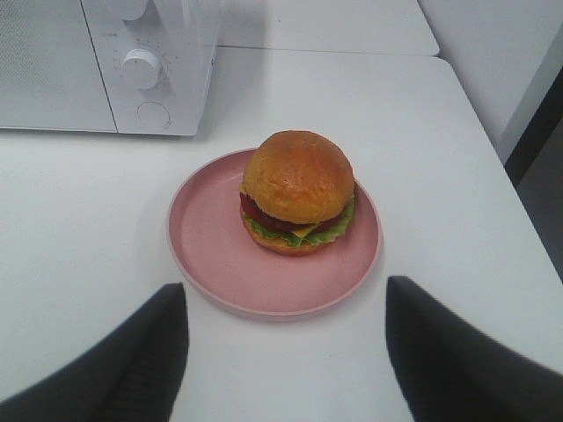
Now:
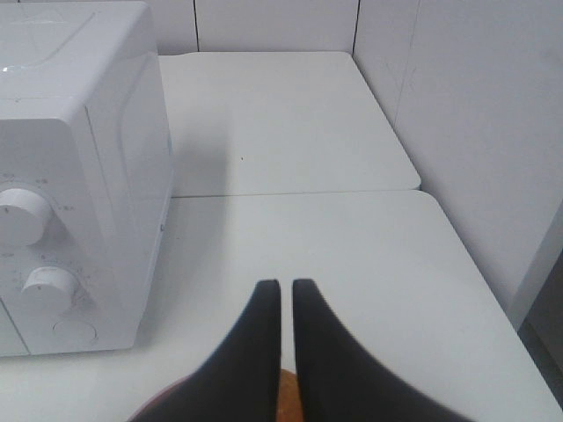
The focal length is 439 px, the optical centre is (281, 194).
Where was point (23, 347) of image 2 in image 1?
[113, 124]
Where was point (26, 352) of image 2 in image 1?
[115, 129]
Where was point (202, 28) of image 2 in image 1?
out of view
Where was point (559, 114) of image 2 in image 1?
out of view
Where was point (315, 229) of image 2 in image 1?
[341, 77]
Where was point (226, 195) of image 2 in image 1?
[264, 48]
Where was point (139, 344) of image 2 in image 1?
[198, 138]
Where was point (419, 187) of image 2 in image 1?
[437, 55]
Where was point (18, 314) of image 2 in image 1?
[113, 92]
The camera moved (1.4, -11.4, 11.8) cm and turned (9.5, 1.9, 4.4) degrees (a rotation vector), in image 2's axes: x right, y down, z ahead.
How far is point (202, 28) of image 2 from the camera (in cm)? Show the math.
Same point in image 1: out of view, so can't triangulate
Depth ≈ 100.2 cm
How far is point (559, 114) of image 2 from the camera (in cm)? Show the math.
Same point in image 1: out of view, so can't triangulate
Depth ≈ 39.7 cm
